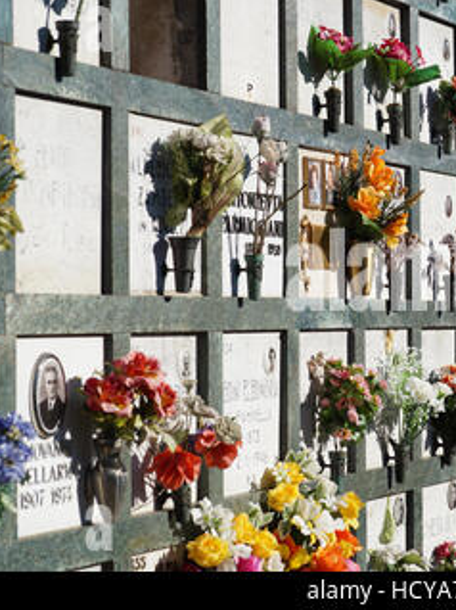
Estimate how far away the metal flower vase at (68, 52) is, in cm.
488.7
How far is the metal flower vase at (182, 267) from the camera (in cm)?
556.2
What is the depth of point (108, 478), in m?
5.086
